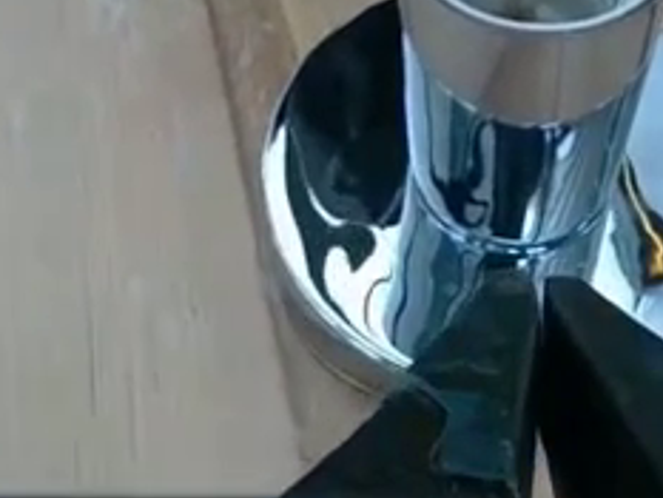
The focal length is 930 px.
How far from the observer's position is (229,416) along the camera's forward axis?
17.6cm

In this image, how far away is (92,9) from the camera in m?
0.23

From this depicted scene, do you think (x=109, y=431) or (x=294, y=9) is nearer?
(x=109, y=431)

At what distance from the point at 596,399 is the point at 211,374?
0.11m

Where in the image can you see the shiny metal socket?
(533, 69)

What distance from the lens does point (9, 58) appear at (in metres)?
0.22

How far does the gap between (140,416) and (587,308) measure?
10.8 cm

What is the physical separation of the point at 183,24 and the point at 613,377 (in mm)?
169

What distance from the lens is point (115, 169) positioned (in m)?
0.20

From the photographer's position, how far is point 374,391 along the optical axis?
175 mm

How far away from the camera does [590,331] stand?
0.09 meters

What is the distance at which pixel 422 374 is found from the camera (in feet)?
0.26

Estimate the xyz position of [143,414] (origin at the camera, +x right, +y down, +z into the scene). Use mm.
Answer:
(-33, 30, 179)

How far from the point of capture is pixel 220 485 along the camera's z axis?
6.72 inches

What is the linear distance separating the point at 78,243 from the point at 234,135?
39mm

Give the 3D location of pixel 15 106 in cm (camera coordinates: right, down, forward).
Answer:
(-6.9, -3.2, 21.4)
